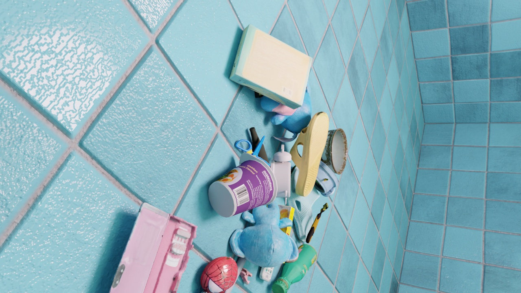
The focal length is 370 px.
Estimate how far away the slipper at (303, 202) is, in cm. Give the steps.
Edges: (295, 166), (304, 241)
Real size across the view ≈ 23.9 cm
Size in the image = sqrt((304 - 295)^2 + (241 - 166)^2) = 76 px
Distance from the camera = focal length * real size / size in the image = 370 * 23.9 / 76 = 116.4 cm
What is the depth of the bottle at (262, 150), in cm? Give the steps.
Edges: (253, 127), (263, 159)
Real size across the view ≈ 9.0 cm
Size in the image = sqrt((263 - 253)^2 + (159 - 127)^2) = 34 px
Distance from the camera = focal length * real size / size in the image = 370 * 9.0 / 34 = 97.9 cm
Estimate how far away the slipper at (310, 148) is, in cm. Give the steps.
Edges: (319, 111), (297, 194)
Real size across the view ≈ 24.7 cm
Size in the image = sqrt((319 - 297)^2 + (194 - 111)^2) = 86 px
Distance from the camera = focal length * real size / size in the image = 370 * 24.7 / 86 = 106.3 cm
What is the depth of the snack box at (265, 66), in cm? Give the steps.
Edges: (237, 51), (307, 84)
Real size across the view ≈ 19.2 cm
Size in the image = sqrt((307 - 237)^2 + (84 - 51)^2) = 77 px
Distance from the camera = focal length * real size / size in the image = 370 * 19.2 / 77 = 92.3 cm
